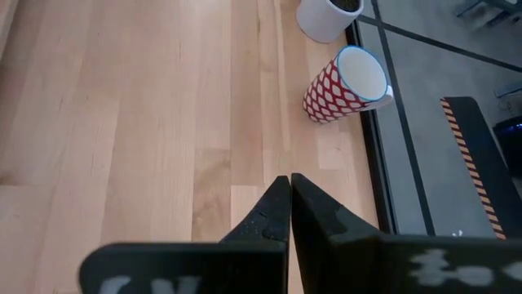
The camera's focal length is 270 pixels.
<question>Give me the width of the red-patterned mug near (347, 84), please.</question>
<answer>7.5 centimeters.</answer>
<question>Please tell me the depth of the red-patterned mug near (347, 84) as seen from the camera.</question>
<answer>33.8 centimeters.</answer>
